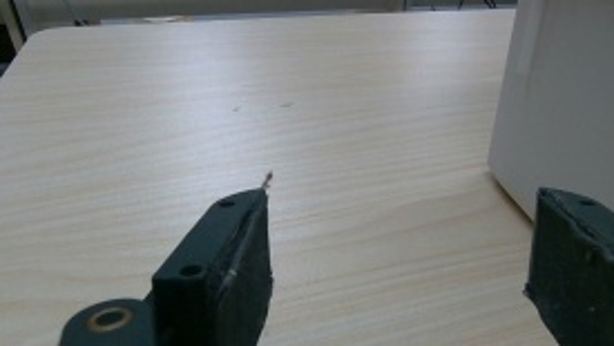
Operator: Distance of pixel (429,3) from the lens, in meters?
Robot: around 1.267 meters
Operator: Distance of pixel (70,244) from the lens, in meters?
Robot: around 0.219 meters
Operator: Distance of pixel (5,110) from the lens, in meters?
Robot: around 0.318 meters
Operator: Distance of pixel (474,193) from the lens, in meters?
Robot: around 0.254 meters
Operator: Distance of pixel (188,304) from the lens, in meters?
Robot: around 0.072 meters
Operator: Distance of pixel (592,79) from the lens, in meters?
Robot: around 0.174 meters
